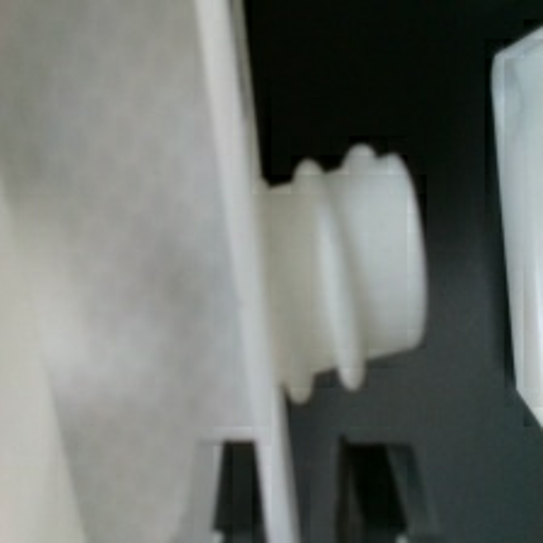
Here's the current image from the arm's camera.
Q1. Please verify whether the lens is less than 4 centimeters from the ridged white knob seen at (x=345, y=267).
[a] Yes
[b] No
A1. b

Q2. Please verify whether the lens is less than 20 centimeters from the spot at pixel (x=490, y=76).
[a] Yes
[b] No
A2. a

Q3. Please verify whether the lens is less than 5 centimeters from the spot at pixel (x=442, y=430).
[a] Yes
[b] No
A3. b

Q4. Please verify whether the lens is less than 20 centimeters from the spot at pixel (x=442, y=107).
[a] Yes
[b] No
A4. a

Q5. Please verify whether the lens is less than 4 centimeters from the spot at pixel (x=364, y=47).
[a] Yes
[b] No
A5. b

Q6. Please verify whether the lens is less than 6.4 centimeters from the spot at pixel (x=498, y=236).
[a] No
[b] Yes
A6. a

